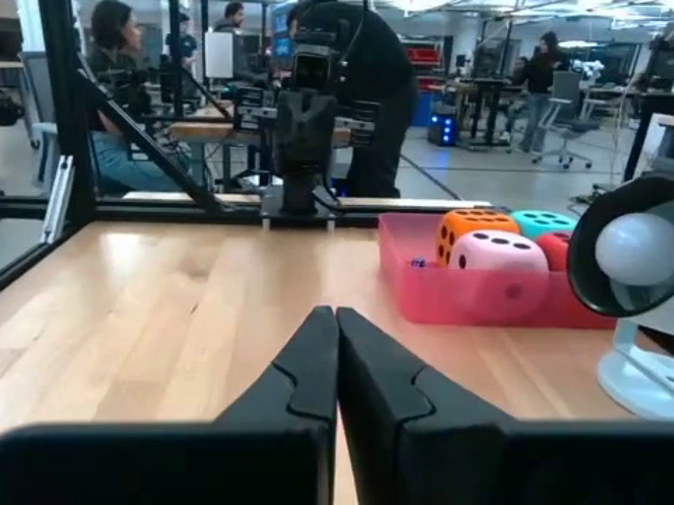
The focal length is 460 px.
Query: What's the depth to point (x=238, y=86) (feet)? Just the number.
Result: 8
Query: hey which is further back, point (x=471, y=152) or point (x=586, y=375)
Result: point (x=471, y=152)
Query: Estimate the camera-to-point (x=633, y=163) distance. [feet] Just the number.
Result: 13
